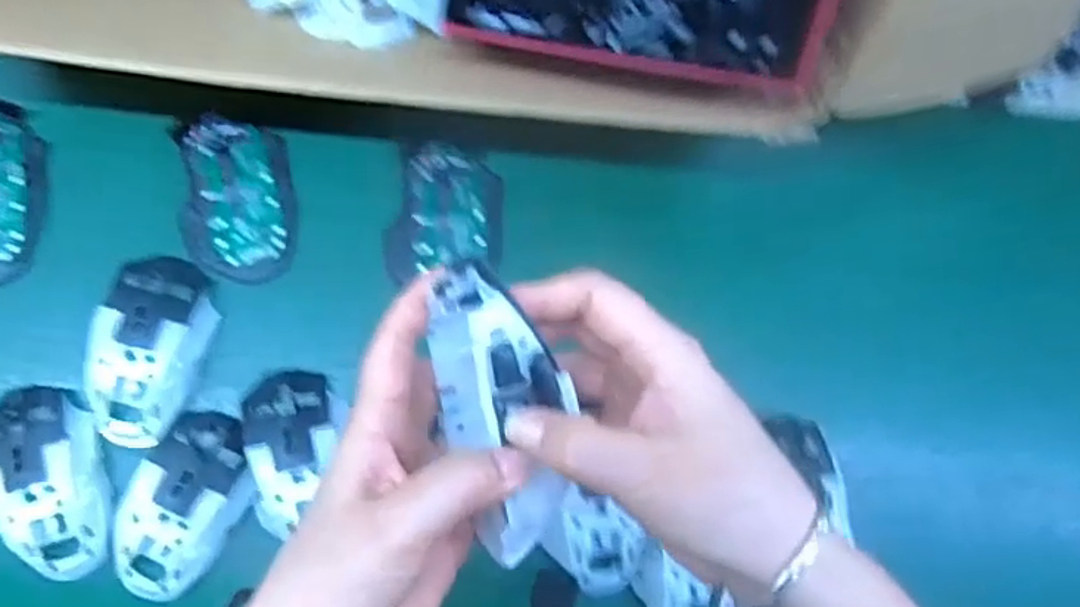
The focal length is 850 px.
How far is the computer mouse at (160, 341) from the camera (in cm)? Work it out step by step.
Opposite edges: (182, 258), (109, 442)
Physical size ≈ 12.2 cm
Size in the image = √((182 − 109)² + (442 − 258)²) = 198 px
Distance from the camera = focal length × physical size / size in the image = 850 × 12.2 / 198 = 52.4 cm
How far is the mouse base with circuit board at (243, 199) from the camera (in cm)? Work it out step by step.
Opposite edges: (234, 122), (235, 282)
Physical size ≈ 10.3 cm
Size in the image = √((235 − 234)² + (282 − 122)²) = 160 px
Distance from the camera = focal length × physical size / size in the image = 850 × 10.3 / 160 = 54.7 cm
